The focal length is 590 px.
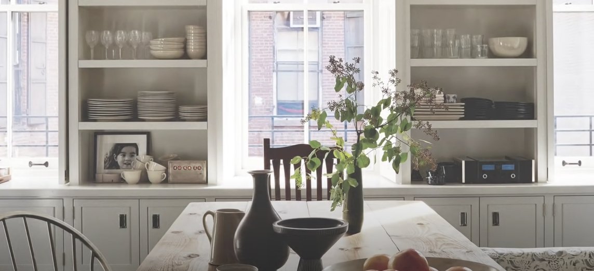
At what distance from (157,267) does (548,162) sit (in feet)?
8.56

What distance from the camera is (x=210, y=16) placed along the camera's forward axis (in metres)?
3.34

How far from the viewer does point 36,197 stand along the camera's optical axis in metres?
3.19

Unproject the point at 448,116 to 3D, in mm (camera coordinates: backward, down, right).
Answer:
(-3375, -109, 868)

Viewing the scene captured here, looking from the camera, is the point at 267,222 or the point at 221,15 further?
the point at 221,15

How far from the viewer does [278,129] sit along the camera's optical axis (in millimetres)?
3883

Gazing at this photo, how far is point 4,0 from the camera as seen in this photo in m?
3.72

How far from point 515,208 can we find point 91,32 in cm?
259

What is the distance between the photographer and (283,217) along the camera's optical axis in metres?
2.21

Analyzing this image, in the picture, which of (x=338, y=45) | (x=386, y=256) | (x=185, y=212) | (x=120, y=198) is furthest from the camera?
(x=338, y=45)

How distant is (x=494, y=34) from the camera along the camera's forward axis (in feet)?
12.0

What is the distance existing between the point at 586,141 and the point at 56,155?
3.44 meters

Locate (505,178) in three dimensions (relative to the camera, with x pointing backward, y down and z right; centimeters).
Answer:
(-337, 25, 120)

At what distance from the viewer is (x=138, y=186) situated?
3336mm

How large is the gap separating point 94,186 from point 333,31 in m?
1.78

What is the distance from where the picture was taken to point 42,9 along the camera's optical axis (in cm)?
370

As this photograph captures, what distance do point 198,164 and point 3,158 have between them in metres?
1.34

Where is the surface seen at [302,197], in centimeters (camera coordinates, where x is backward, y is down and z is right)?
(-324, 34, 3)

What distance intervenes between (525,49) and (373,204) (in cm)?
163

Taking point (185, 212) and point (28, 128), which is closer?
point (185, 212)

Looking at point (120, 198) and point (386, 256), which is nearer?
point (386, 256)

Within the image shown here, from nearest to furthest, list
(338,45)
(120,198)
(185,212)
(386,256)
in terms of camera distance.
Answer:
1. (386,256)
2. (185,212)
3. (120,198)
4. (338,45)

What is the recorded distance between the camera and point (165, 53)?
342cm
